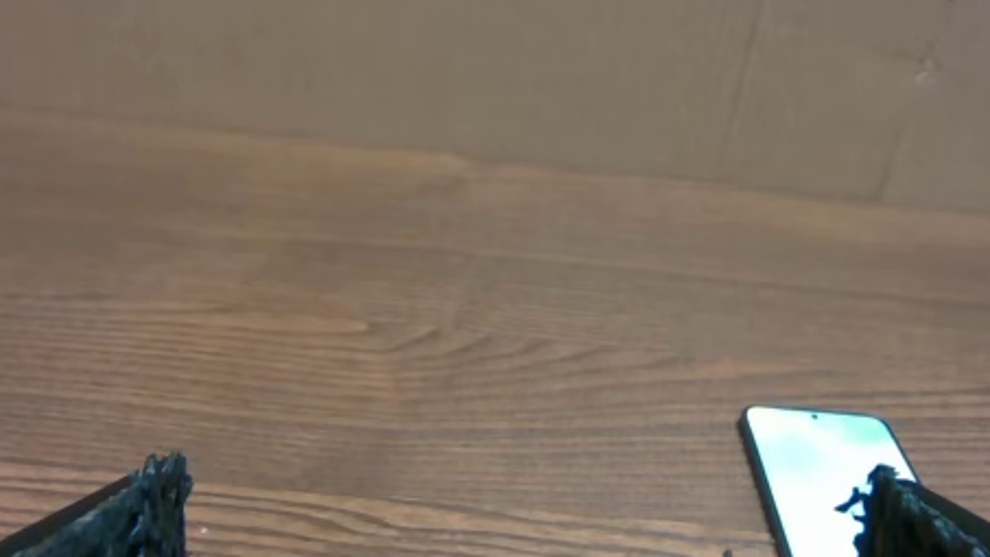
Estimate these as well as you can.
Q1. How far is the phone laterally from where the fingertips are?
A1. 13.8 cm right.

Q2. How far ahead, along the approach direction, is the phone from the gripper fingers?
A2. 19.4 cm or so.

